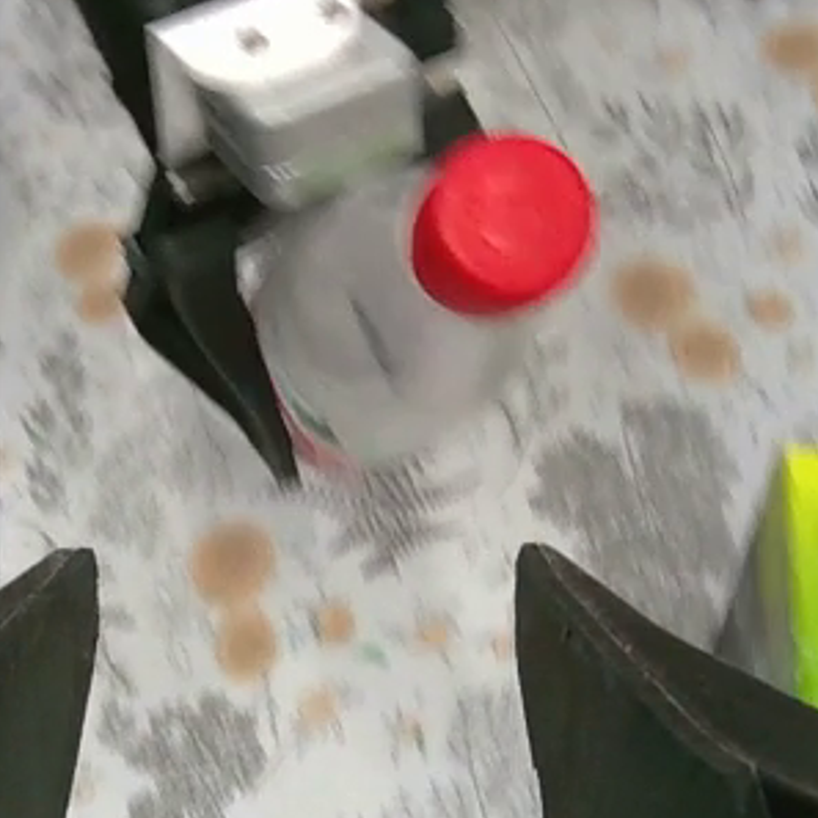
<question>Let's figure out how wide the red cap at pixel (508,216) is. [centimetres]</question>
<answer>Approx. 3 centimetres.</answer>
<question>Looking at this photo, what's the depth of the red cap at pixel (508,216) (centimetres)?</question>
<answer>Approx. 18 centimetres.</answer>
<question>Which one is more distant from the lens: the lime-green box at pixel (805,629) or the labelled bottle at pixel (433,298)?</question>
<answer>The lime-green box.</answer>
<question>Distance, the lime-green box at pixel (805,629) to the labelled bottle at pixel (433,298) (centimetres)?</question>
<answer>Approx. 13 centimetres.</answer>
